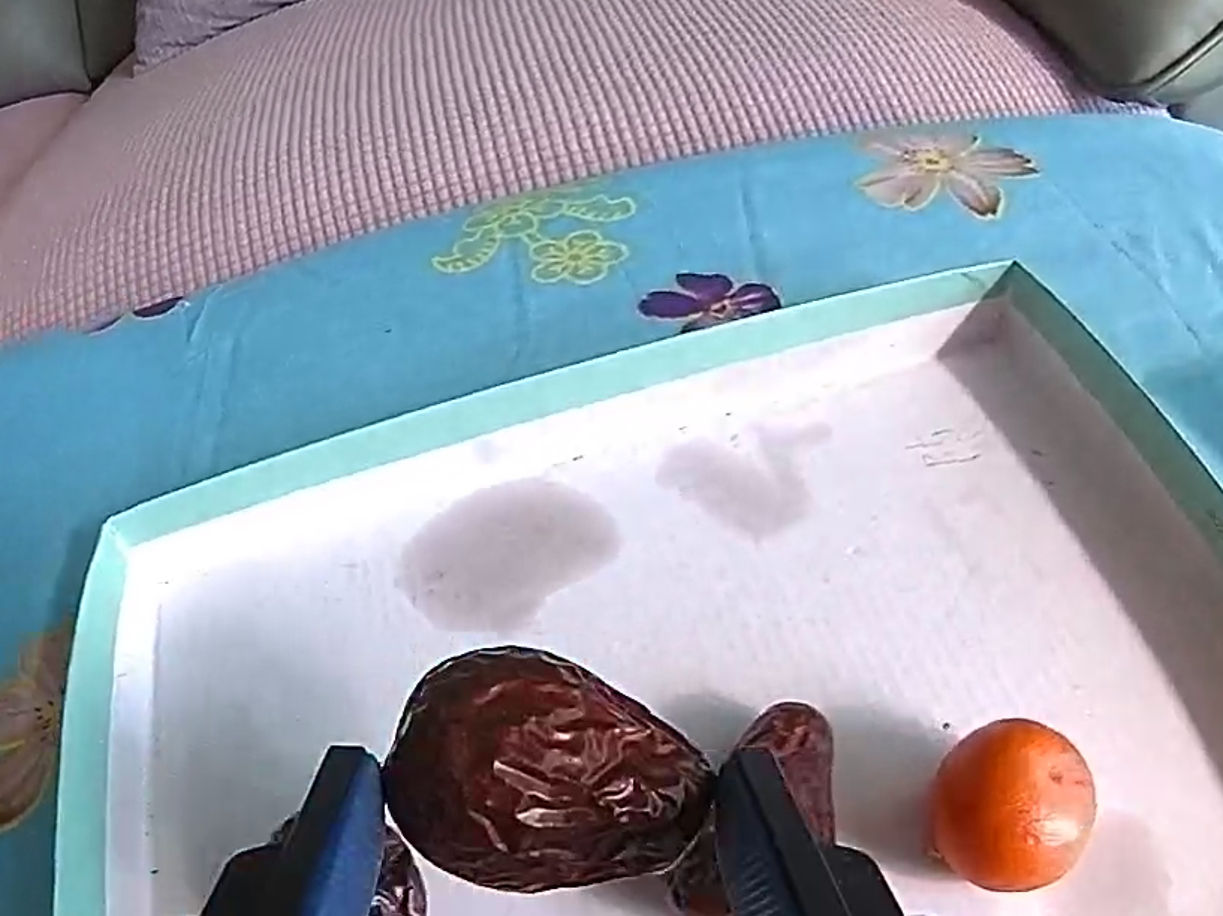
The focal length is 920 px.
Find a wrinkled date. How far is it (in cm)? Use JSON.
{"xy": [524, 773], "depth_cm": 11.3}
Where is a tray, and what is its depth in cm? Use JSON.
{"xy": [906, 509], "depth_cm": 23.7}
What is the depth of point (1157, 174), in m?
0.317
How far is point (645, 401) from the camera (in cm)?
26.0
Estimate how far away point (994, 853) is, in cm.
15.3
